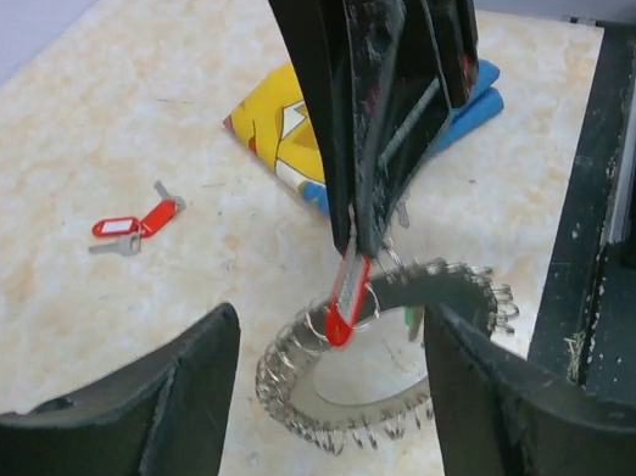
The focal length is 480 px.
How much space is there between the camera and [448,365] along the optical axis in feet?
0.389

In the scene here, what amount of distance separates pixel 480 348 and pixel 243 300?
1.082 feet

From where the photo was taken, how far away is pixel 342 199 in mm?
183

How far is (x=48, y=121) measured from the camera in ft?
1.937

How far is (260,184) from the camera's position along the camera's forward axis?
1.612 feet

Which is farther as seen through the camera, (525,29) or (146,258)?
(525,29)

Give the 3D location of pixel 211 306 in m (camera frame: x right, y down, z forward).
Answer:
(-0.094, 0.060, 0.419)

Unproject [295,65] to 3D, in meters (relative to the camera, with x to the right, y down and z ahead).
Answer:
(-0.008, -0.064, 0.177)

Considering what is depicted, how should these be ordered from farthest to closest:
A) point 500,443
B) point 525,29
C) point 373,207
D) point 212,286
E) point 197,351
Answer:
point 525,29 → point 212,286 → point 373,207 → point 197,351 → point 500,443

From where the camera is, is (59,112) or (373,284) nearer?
(373,284)

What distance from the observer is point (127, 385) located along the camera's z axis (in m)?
0.085

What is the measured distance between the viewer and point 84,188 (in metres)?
0.519

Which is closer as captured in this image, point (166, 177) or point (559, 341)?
point (559, 341)

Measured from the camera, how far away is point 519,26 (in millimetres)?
587

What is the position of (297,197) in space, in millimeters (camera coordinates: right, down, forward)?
(-20, -39, 475)

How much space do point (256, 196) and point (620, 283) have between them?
1.101ft

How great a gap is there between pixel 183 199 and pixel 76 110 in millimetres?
225

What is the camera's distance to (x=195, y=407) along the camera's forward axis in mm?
103

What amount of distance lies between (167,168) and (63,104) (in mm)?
201

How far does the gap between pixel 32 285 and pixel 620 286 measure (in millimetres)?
525

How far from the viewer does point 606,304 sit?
0.372 meters

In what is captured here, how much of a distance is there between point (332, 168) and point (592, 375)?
0.939 feet

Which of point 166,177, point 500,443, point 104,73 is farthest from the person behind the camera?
point 104,73
